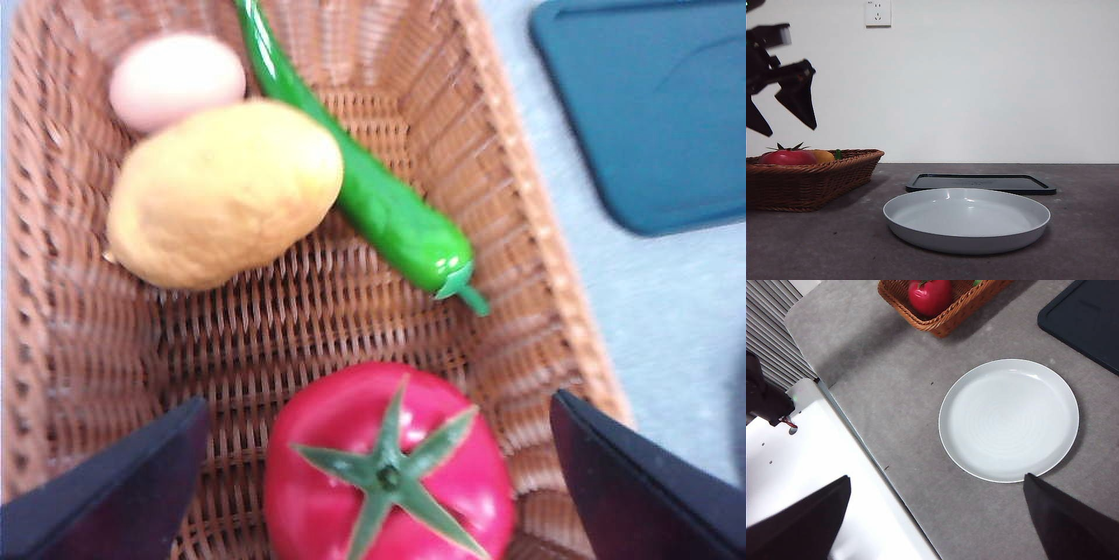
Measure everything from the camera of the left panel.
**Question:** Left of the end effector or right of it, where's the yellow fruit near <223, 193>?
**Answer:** left

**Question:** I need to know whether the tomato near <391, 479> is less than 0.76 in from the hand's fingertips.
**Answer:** no

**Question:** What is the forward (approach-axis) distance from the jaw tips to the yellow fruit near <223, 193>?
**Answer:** 84 mm

